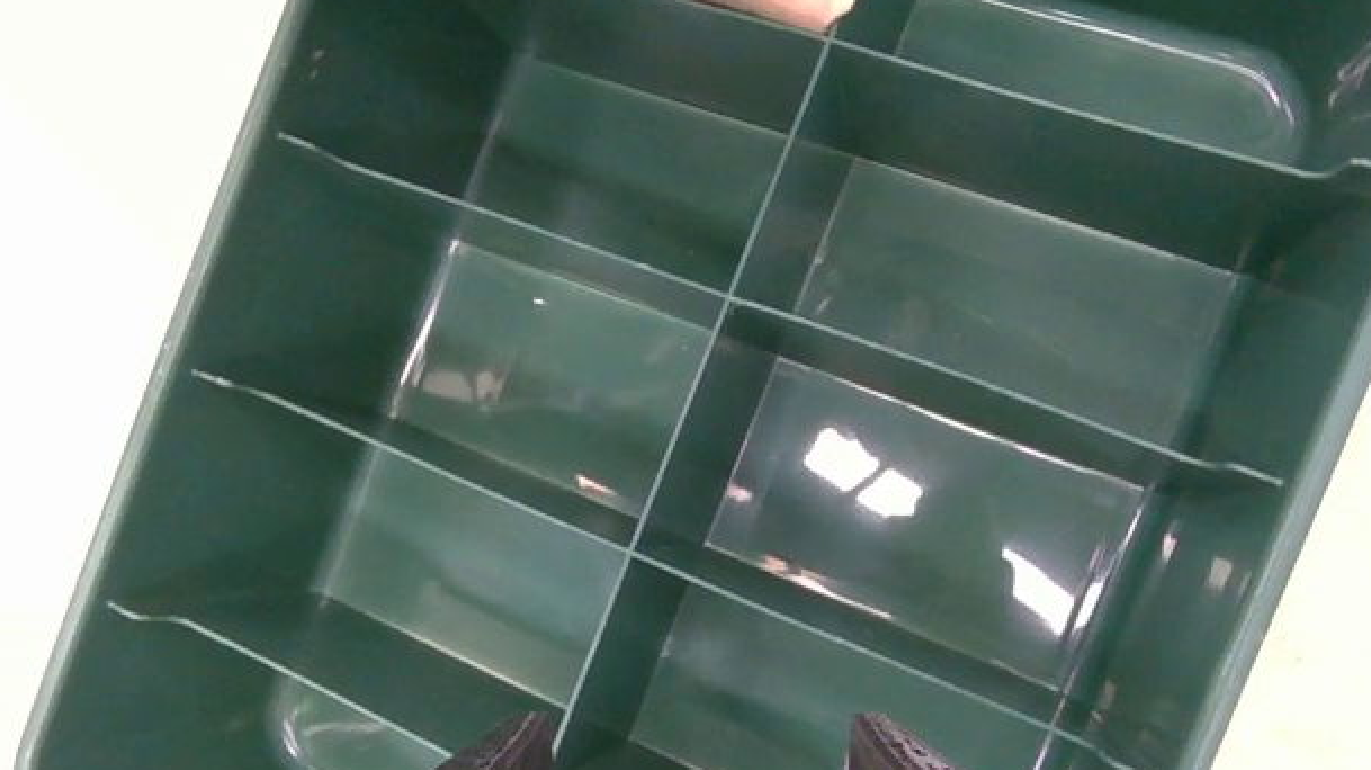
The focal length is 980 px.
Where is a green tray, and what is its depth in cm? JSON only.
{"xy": [762, 374], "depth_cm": 26.9}
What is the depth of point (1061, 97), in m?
0.263
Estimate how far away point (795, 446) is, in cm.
27.5
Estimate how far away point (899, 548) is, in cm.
26.7
